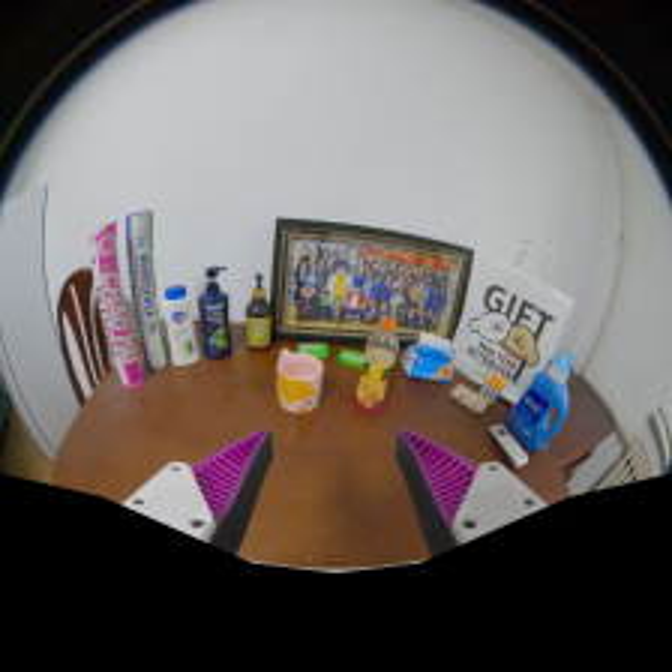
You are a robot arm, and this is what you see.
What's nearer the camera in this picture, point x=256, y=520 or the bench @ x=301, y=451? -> point x=256, y=520
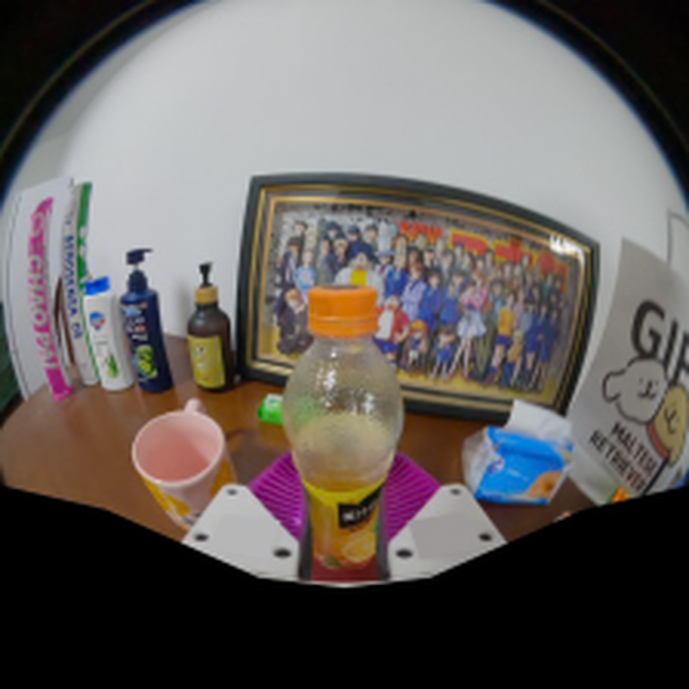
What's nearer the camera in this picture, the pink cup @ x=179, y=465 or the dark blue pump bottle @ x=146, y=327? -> pink cup
